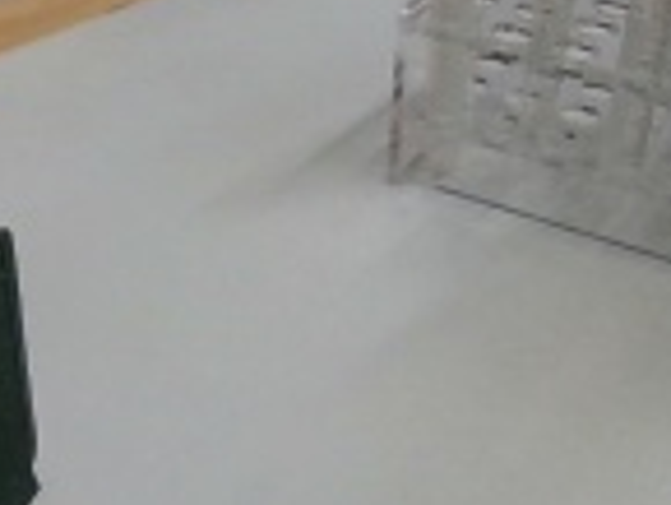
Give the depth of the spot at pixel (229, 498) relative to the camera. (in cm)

27.9

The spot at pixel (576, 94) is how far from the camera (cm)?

35.5

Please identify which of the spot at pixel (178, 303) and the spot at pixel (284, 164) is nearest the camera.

spot at pixel (178, 303)

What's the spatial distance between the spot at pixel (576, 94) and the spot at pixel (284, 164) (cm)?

12.6

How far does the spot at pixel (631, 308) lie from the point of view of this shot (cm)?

34.7

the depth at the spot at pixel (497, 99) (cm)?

37.3

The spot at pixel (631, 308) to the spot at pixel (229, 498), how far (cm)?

15.6

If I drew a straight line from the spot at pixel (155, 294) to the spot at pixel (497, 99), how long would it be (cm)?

14.3

